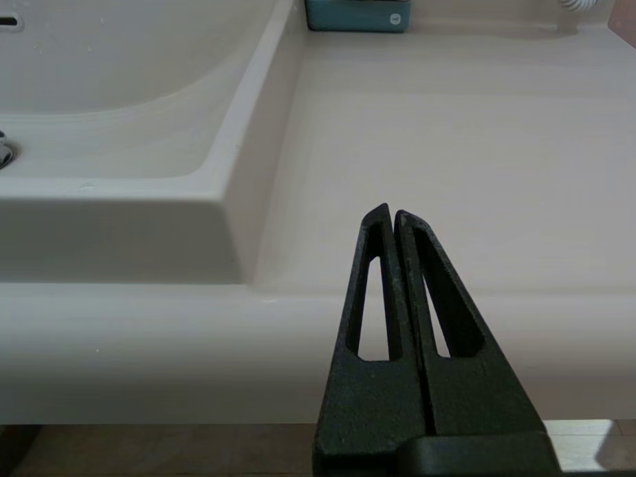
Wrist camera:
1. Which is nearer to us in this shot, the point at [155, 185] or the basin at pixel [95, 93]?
the point at [155, 185]
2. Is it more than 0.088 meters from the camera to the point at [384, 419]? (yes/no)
no
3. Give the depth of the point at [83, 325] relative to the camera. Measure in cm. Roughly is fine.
21 centimeters
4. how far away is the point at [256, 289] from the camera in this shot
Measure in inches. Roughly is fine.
9 inches
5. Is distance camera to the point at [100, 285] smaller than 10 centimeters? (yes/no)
no
